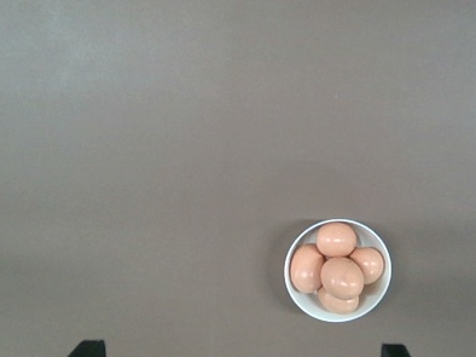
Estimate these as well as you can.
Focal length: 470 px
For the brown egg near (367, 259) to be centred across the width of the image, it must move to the left.
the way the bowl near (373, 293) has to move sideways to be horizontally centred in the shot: left.
